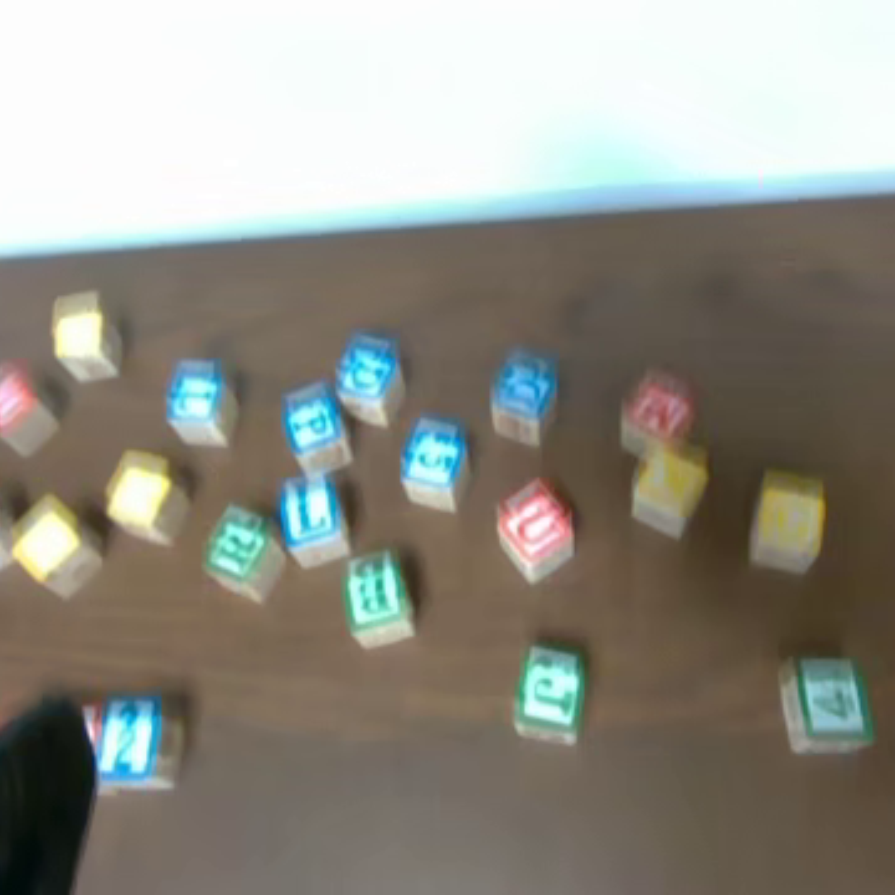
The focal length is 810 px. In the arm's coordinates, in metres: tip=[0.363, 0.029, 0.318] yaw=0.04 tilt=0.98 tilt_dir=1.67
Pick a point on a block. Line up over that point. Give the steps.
Block: pixel (819, 684)
Where the gripper would land: (539, 888)
Error right in the picture ≈ 0.134 m
Error up in the picture ≈ 0.082 m
Picture right, in the arm's axes = (cos(yaw), sin(yaw)) = (cos(0.04), sin(0.04)) = (0.999, 0.040)
Picture up, in the arm's axes = (-sin(yaw), cos(yaw)) = (-0.040, 0.999)
Move = error right × picture right + error up × picture up = 0.134 × (0.999, 0.040) + 0.082 × (-0.040, 0.999) = (0.131, 0.087) m
Goal = tip + move = (0.363, 0.029) + (0.131, 0.087) = (0.494, 0.116) m
Length of the move = √(0.131² + 0.087²) = 0.157 m
Lined up before the move (within 0.02 m)? 0.157 ≥ 0.02, so no
